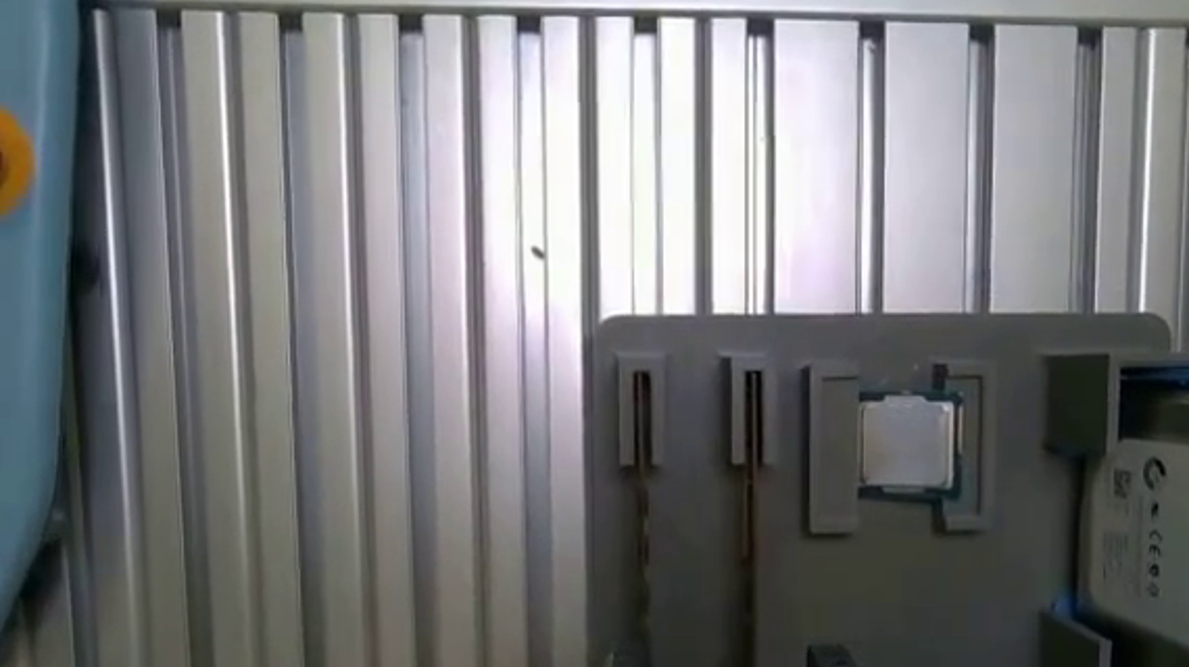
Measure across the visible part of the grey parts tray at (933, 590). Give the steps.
Physical size ≈ 17.2 cm
Opposite edges: (593, 552), (1075, 552)
Apparent size = 1075 − 593 = 482 px
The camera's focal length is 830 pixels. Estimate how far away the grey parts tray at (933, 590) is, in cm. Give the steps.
Distance from the camera = focal length × physical size / apparent size = 830 × 17.2 / 482 = 29.6 cm
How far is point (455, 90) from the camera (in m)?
0.279
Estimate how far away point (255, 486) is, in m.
0.287
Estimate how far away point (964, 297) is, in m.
0.294
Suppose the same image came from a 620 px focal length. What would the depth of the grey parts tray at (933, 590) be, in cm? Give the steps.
Distance from the camera = focal length × physical size / apparent size = 620 × 17.2 / 482 = 22.1 cm
